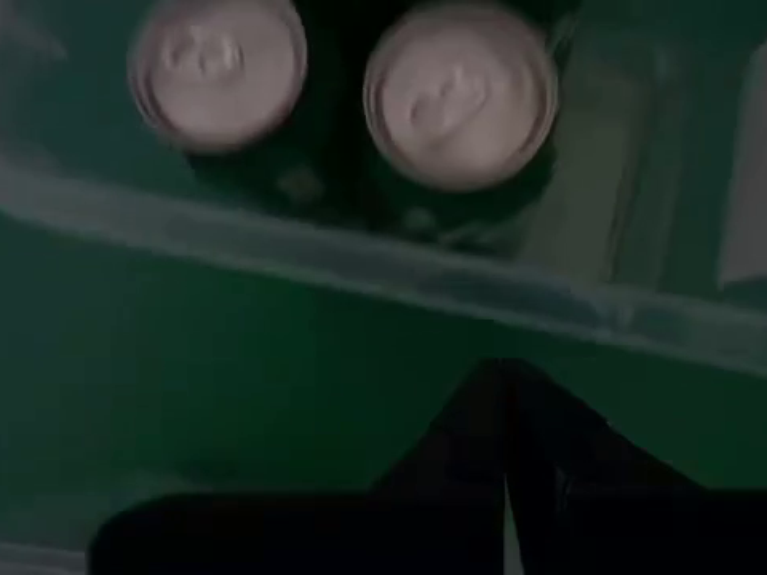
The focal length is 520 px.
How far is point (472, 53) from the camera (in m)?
0.15
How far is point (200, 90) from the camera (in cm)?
15.5
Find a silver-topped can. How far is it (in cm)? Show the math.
Location: (216, 69)
Opposite edges: (130, 76), (304, 76)
Apparent span = 304 - 130 = 174 px
True span: about 5.5 cm
Distance from the camera = focal length * true span / apparent span = 520 * 5.5 / 174 = 16.4 cm
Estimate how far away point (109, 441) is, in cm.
21.2
